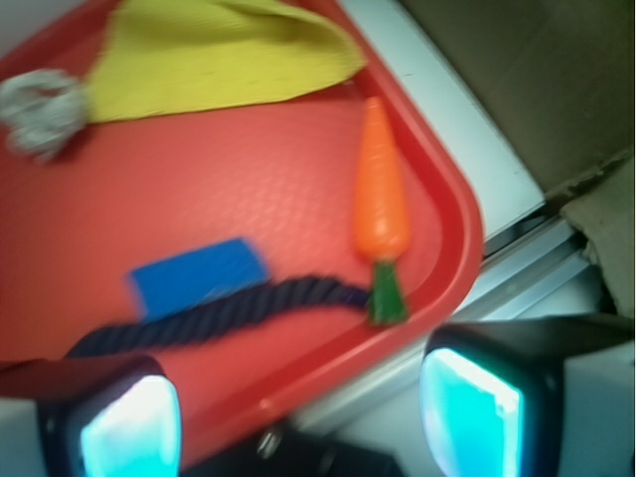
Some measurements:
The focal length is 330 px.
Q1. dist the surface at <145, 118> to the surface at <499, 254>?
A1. Roughly 23.4 cm in a straight line.

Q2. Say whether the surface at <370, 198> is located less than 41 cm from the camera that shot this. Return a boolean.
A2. True

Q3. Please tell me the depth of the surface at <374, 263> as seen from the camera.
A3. Close to 17.0 cm.

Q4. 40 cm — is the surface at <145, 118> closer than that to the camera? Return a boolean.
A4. True

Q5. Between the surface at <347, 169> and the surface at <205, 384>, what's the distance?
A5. About 14.7 cm.

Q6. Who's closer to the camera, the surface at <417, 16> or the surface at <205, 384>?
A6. That would be the surface at <205, 384>.

